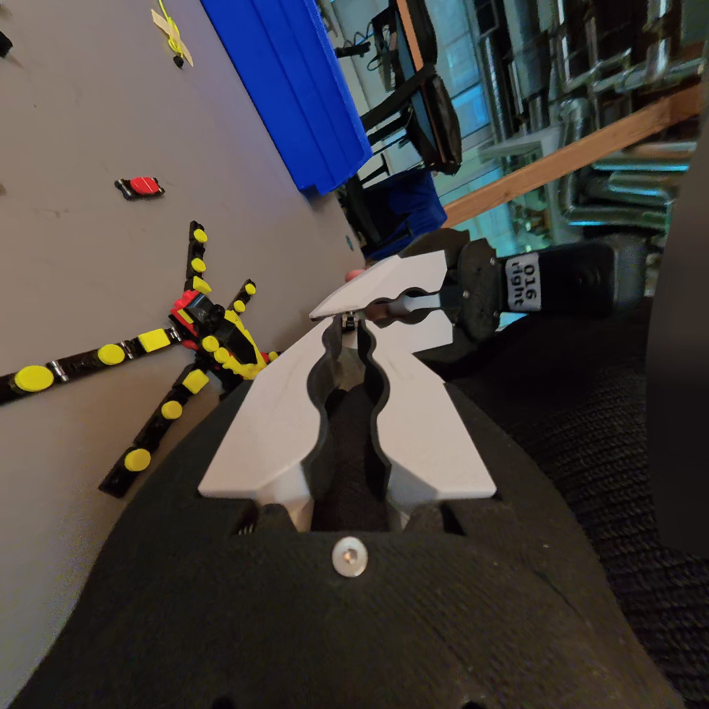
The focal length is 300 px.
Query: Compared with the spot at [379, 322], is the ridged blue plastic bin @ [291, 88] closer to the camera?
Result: no
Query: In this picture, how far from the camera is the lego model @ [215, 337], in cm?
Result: 15.2 centimetres
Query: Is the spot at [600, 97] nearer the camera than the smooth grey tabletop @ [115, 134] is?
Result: no
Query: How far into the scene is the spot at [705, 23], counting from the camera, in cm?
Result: 163.3 centimetres
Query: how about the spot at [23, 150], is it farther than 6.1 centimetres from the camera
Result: yes
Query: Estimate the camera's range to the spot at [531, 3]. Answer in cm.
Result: 353.6 centimetres
